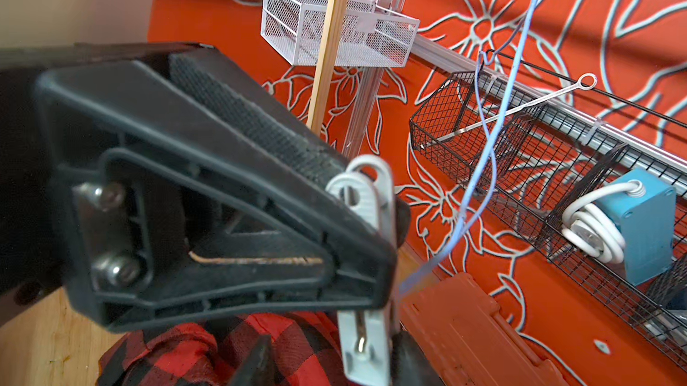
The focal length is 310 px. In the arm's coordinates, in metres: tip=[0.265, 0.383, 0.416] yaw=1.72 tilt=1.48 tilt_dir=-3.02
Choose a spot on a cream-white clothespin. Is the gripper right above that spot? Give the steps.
Cream-white clothespin: pixel (366, 333)
Where the gripper would land: (336, 349)
Gap right in the picture ≈ 0.003 m
Gap up in the picture ≈ -0.007 m (measured in the arm's xy plane; from this camera angle, the point appears above the landing spot)
Picture right, in the arm's axes = (cos(yaw), sin(yaw)) = (cos(1.72), sin(1.72)) = (-0.149, 0.989)
Picture up, in the arm's axes = (-sin(yaw), cos(yaw)) = (-0.989, -0.149)
Move = gap right × picture right + gap up × picture up = 0.003 × (-0.149, 0.989) + (-0.007) × (-0.989, -0.149) = (0.006, 0.004) m
Target = tip + move = (0.265, 0.383) + (0.006, 0.004) = (0.271, 0.387) m
Length of the move = √(0.006² + 0.004²) = 0.007 m
Lined up (within 0.02 m)? 0.007 < 0.02, so yes
